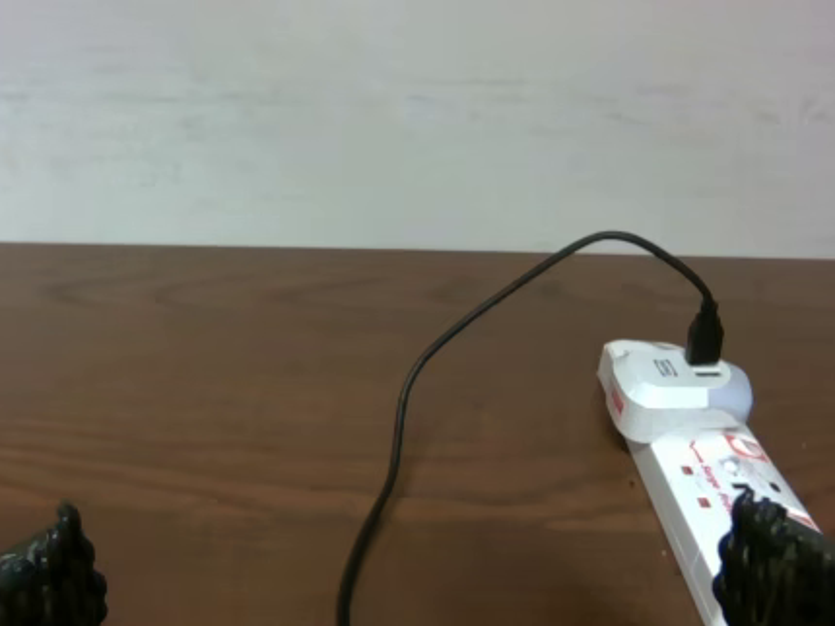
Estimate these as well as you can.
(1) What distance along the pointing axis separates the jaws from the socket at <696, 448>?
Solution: I'd say 7.7 inches.
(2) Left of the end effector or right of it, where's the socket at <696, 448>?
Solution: right
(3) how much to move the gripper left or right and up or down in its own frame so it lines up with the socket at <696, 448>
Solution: It's 5.9 inches to the right and 4.2 inches down in the gripper's frame.
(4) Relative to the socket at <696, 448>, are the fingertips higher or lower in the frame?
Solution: The fingertips are lower in the frame.
